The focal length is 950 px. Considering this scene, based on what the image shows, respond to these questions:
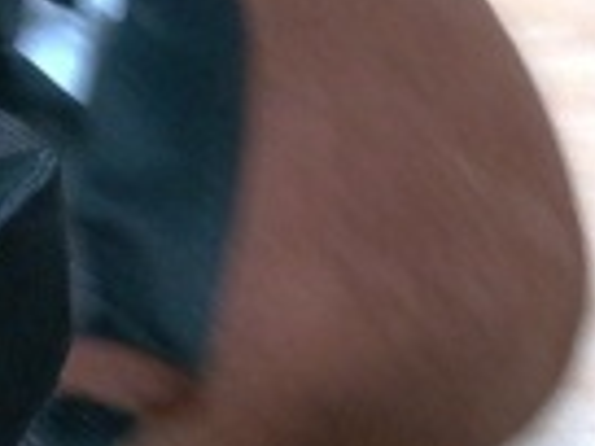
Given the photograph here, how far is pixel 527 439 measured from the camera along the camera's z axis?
204mm

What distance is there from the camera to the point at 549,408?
0.208 m

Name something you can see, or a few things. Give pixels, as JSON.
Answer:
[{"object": "hat", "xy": [360, 229]}]

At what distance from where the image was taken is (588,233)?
0.238 meters

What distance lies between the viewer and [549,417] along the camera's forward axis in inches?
8.14
